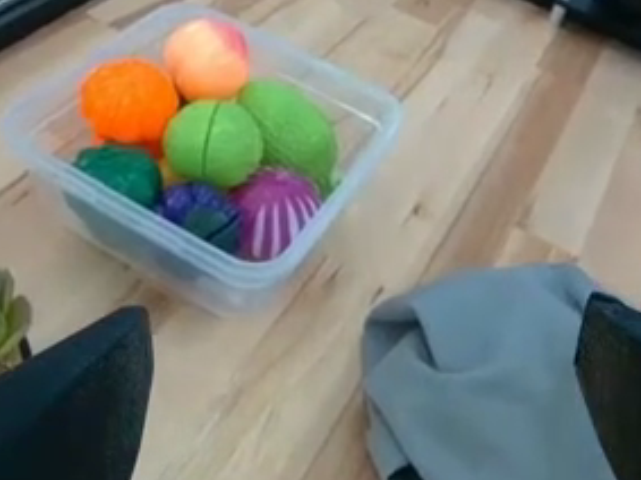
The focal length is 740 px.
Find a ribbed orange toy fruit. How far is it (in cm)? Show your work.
Location: (127, 89)
Edge pixels: (82, 103), (177, 103)
Span in pixels = 177 - 82 = 95 px
Physical span ≈ 5.0 cm
Depth = focal length · physical span / span in pixels = 740 · 5.0 / 95 = 38.9 cm
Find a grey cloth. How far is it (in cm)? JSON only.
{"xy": [490, 460], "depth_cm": 31.2}
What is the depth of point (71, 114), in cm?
40.5
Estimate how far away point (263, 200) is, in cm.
38.2
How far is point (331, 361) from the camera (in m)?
0.38
